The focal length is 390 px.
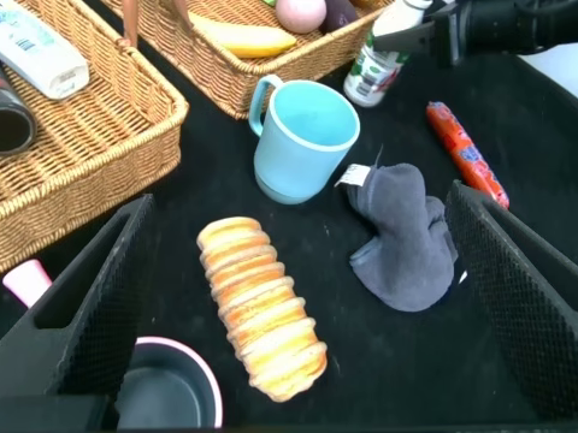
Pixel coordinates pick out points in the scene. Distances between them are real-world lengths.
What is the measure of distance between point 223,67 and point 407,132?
24.4cm

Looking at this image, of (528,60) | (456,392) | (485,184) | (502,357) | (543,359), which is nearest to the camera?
(543,359)

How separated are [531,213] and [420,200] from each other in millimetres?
216

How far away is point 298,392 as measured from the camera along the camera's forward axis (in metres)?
0.293

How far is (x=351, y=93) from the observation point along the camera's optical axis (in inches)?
19.30

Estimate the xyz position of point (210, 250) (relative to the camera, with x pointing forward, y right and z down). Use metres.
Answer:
(0.304, -0.062, 0.027)

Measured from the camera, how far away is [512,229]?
0.321ft

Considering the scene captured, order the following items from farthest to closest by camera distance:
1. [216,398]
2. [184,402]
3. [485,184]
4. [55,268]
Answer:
[485,184], [55,268], [184,402], [216,398]

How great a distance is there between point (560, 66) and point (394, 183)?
524 millimetres

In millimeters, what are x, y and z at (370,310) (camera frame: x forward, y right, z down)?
(349, 72, 84)

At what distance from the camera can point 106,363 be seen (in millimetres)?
82

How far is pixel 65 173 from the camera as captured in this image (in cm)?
25.9

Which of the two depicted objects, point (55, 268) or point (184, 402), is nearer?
point (184, 402)

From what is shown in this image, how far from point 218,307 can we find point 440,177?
308 mm

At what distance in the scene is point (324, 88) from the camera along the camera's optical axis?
0.346 meters

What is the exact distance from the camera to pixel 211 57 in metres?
0.393

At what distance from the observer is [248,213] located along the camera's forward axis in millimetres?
366

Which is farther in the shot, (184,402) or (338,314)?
(338,314)

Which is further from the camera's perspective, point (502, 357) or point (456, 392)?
point (502, 357)

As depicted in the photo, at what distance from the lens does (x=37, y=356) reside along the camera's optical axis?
6.6cm

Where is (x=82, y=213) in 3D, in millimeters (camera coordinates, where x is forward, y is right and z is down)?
(303, -166, -2)

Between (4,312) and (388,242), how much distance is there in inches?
12.31

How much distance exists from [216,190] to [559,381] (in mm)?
321
